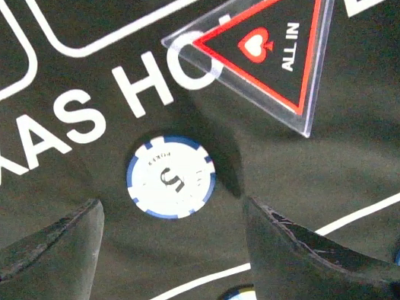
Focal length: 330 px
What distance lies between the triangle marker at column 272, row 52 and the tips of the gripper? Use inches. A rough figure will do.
3 in

